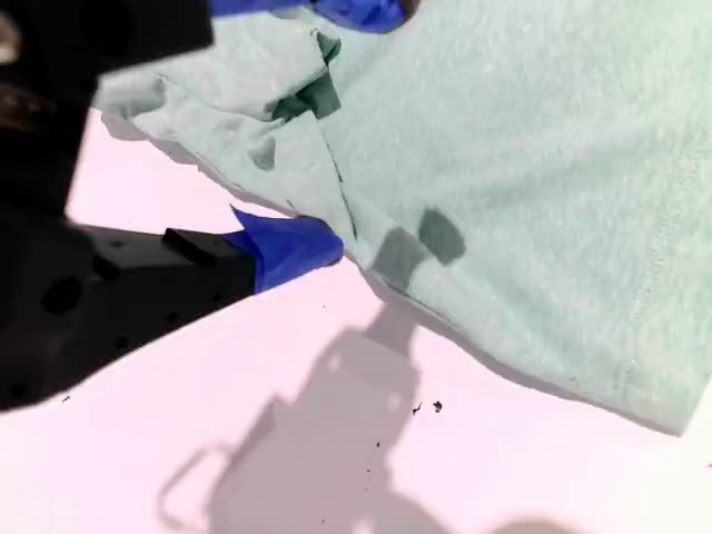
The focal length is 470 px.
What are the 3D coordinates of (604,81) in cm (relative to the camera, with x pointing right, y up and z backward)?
(6.7, 5.8, -14.7)

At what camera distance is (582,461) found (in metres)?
0.13

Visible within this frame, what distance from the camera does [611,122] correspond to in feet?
0.47

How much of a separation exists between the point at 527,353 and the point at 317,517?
3.42 inches

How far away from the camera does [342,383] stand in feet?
0.53

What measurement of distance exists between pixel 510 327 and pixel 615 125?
0.238 feet

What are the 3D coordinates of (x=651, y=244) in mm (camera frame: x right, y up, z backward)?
(75, 4, -134)

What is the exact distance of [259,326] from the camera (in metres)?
0.18

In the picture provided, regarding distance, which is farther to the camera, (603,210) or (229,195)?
(229,195)

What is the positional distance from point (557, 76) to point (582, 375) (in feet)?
0.33

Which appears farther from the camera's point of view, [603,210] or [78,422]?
[78,422]

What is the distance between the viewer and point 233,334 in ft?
0.61

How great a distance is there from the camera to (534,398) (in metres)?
0.14

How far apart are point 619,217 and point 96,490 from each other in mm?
218

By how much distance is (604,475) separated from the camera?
12.4 centimetres

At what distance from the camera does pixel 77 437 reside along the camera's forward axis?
0.667 ft

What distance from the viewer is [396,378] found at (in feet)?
0.50

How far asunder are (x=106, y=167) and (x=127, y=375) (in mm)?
116

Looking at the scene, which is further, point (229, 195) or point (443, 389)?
point (229, 195)

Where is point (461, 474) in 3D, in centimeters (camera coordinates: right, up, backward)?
(2.3, -6.8, -13.8)

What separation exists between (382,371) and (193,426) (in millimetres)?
80
